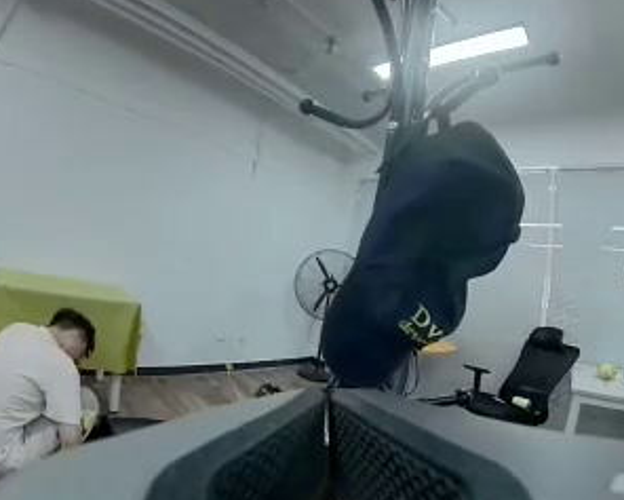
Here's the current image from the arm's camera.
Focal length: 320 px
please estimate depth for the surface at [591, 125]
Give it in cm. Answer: 231.9 centimetres
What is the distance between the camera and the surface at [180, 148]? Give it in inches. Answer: 104.6 inches
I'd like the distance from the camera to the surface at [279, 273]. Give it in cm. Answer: 351.5 centimetres
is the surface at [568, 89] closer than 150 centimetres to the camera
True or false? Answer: false
